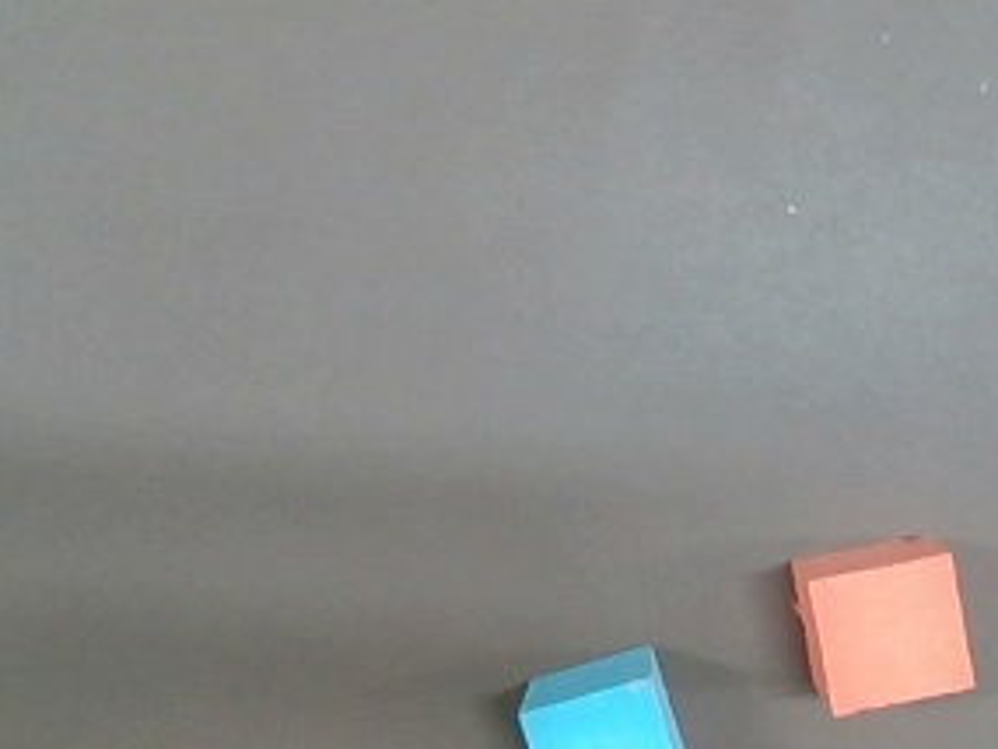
If the column index for the orange block seen at 884,607 were accidentally copied from the blue block seen at 604,736, would it be too large or too small, with columns numbered left to right? too small
Of the blue block seen at 604,736 and the orange block seen at 884,607, how many sit further right in the photo than the orange block seen at 884,607: none or one? none
